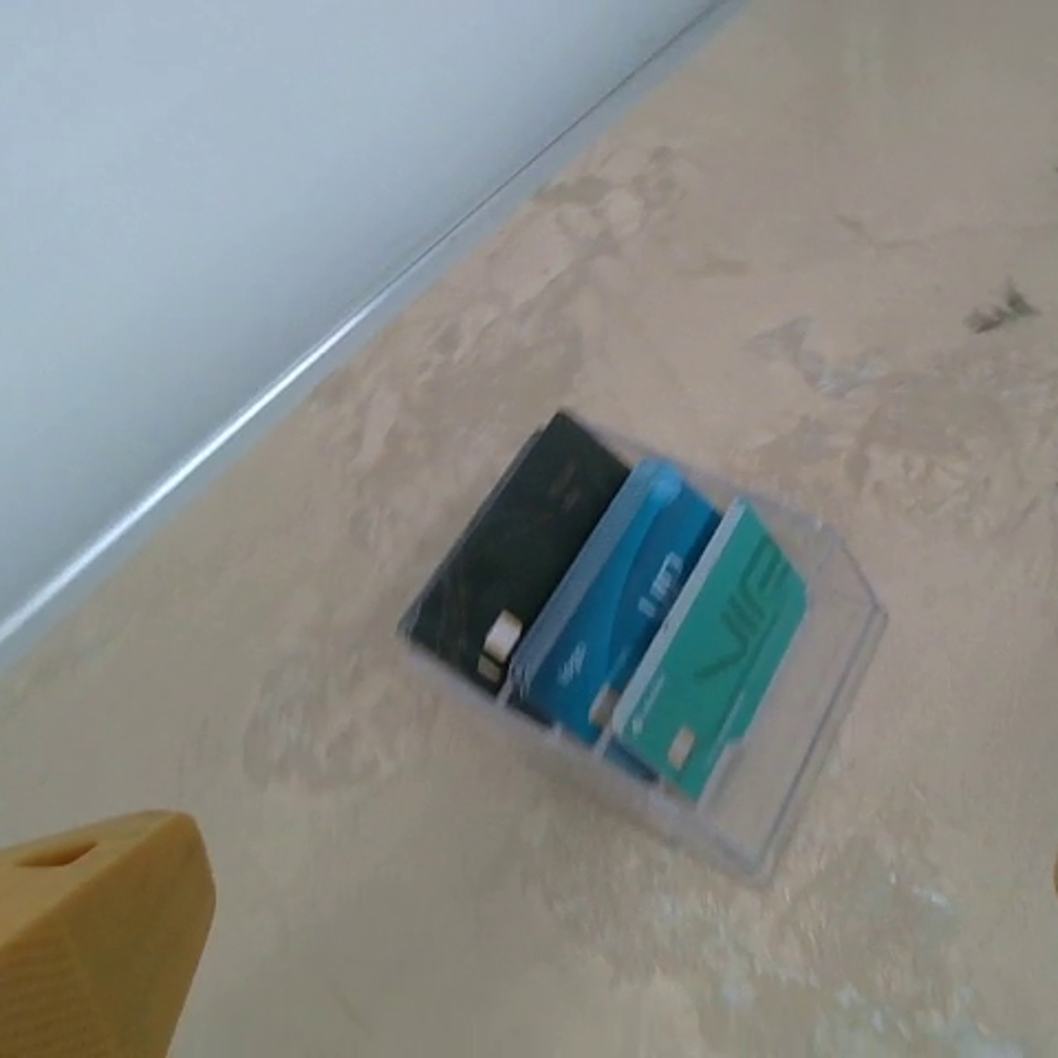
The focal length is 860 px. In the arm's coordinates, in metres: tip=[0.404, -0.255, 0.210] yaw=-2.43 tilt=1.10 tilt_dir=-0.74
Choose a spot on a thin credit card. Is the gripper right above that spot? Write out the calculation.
Thin credit card: at (686, 706)
Where the gripper would land: (775, 1028)
Offset right in the picture ≈ -0.016 m
Offset up in the picture ≈ 0.082 m
Picture right, in the arm's axes = (cos(yaw), sin(yaw)) = (cos(-2.43), sin(-2.43)) = (-0.757, -0.653)
Picture up, in the arm's axes = (-sin(yaw), cos(yaw)) = (0.653, -0.757)
Move = offset right × picture right + offset up × picture up = -0.016 × (-0.757, -0.653) + 0.082 × (0.653, -0.757) = (0.066, -0.052) m
Goal = tip + move = (0.404, -0.255) + (0.066, -0.052) = (0.470, -0.307) m
Length of the move = √(0.066² + (-0.052)²) = 0.084 m
Lined up (within 0.02 m)? 0.084 ≥ 0.02, so no
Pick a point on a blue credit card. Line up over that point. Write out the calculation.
Blue credit card: at (578, 655)
Where the gripper would land: (775, 1028)
Offset right in the picture ≈ -0.045 m
Offset up in the picture ≈ 0.094 m
Picture right, in the arm's axes = (cos(yaw), sin(yaw)) = (cos(-2.43), sin(-2.43)) = (-0.757, -0.653)
Picture up, in the arm's axes = (-sin(yaw), cos(yaw)) = (0.653, -0.757)
Move = offset right × picture right + offset up × picture up = -0.045 × (-0.757, -0.653) + 0.094 × (0.653, -0.757) = (0.095, -0.042) m
Goal = tip + move = (0.404, -0.255) + (0.095, -0.042) = (0.499, -0.297) m
Length of the move = √(0.095² + (-0.042)²) = 0.104 m
Already lined up (within 0.02 m)? 0.104 ≥ 0.02, so no
